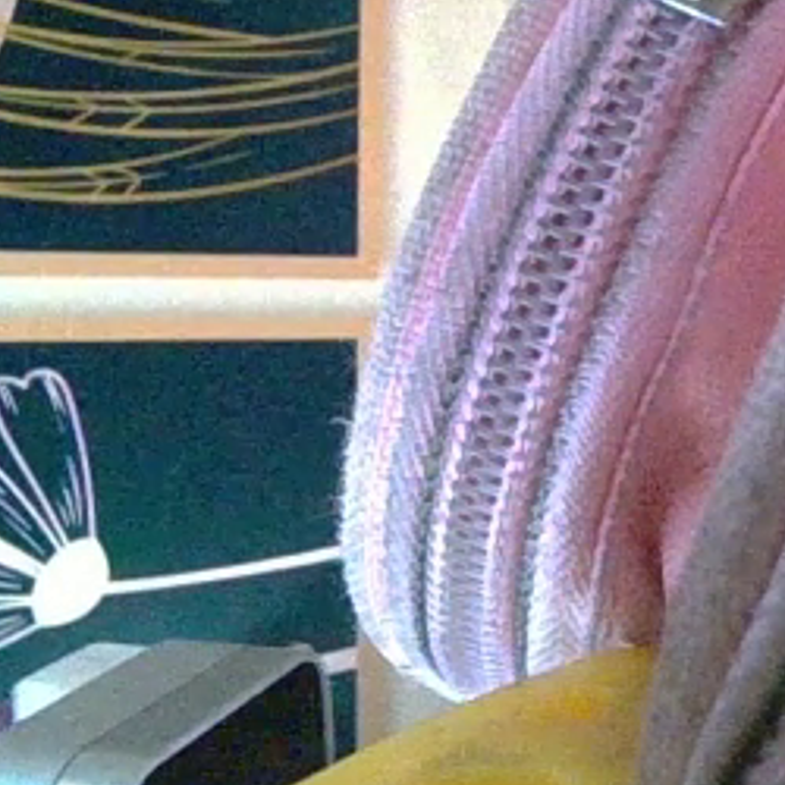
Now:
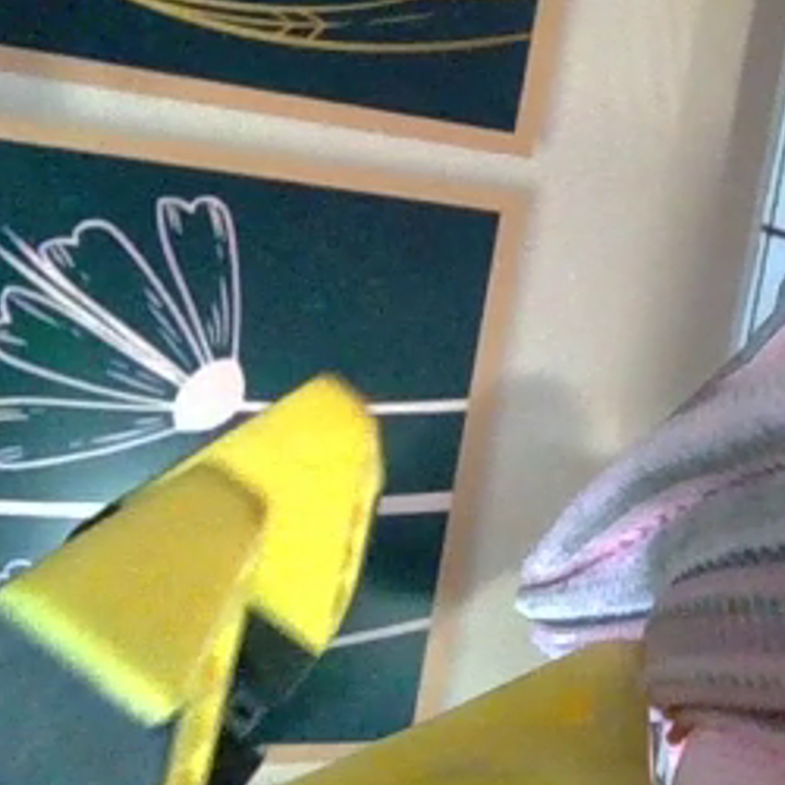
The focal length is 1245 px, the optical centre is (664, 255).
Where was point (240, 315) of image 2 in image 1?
[92, 490]
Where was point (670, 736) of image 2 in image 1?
moved
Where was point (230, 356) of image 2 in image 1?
[87, 535]
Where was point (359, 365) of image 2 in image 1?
[226, 525]
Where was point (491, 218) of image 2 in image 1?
[345, 346]
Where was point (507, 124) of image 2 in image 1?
[346, 247]
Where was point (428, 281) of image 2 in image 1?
[286, 422]
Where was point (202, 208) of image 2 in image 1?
[36, 383]
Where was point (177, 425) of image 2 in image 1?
[38, 620]
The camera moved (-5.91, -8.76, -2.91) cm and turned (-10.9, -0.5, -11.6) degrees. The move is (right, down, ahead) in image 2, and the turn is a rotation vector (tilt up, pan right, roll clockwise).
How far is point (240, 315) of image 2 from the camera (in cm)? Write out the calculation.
In image 1: (92, 490)
Lens distortion: small
Without the rotation = (92, 490) rotated by (10.9, 0.5, 11.6) degrees = (99, 135)
Parallax in y = 135 - 315 = -180 px
Pixels from centre = 135 - 255 = -120 px
Depth = (focal length · move down - pixels from centre · move ahead) / parallax = (1245 · (-8.76) - (-120) · (-2.91)) / (-180) = (-10906.2 - 349.2) / (-180) = -11255.4 / (-180) = 62.5 cm
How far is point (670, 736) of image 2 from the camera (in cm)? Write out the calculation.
In image 1: it moved, so can't triangulate
Depth ≈ 7.5 cm
